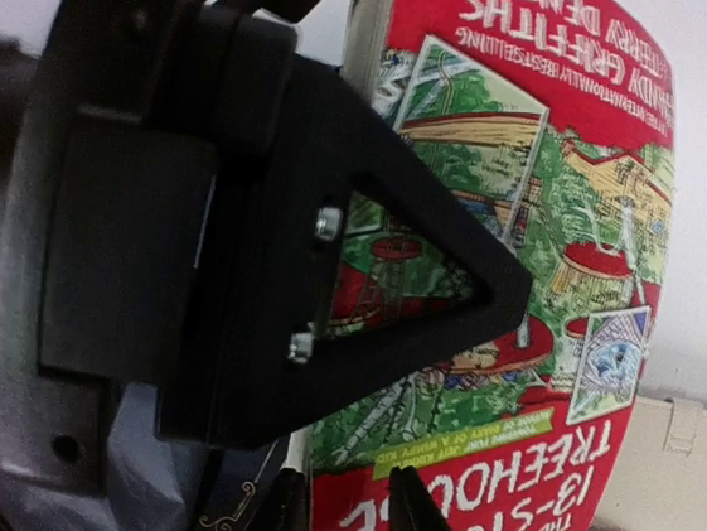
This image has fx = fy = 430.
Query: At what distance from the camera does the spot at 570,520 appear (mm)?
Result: That's 130 millimeters.
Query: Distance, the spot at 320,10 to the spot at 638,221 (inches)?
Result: 12.7 inches or so.
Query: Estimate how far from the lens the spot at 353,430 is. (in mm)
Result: The camera is 92 millimeters from the spot at 353,430.
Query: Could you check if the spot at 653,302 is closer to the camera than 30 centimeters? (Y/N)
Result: Y
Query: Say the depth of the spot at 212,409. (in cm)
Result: Looks like 6.1 centimeters.
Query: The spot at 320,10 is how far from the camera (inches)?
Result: I'd say 13.1 inches.
